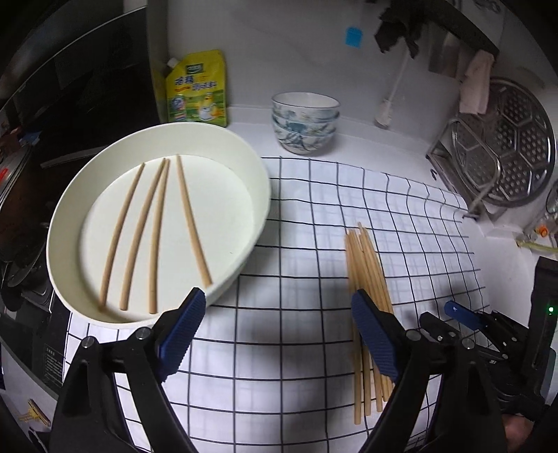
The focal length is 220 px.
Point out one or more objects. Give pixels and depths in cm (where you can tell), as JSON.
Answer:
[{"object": "yellow seasoning pouch", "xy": [195, 91], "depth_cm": 33.7}, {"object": "white round basin", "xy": [244, 153], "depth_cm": 25.5}, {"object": "checked cloth", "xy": [314, 195], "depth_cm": 31.9}, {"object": "steamer plate", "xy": [502, 146]}]

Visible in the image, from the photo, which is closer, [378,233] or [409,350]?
[409,350]

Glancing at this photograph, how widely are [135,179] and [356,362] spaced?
1.267ft

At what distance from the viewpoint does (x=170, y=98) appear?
0.332 m

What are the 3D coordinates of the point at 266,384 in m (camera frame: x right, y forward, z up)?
(-0.012, 0.175, -0.150)

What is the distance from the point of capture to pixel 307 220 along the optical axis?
29.3 cm

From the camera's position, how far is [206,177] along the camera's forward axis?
0.935 ft

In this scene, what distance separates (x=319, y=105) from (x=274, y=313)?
0.360 meters

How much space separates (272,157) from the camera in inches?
13.00

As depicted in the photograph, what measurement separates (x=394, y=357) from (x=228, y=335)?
177 millimetres

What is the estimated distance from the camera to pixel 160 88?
292 mm

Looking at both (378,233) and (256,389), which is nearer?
(256,389)

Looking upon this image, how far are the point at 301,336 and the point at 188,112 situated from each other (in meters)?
0.442

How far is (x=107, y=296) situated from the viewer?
17.4cm

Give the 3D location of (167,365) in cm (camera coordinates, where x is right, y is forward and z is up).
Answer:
(-4.3, 6.4, -5.1)

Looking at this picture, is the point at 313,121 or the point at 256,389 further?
the point at 313,121

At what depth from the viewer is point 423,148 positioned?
45.8cm

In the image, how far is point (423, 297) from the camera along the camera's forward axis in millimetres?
247
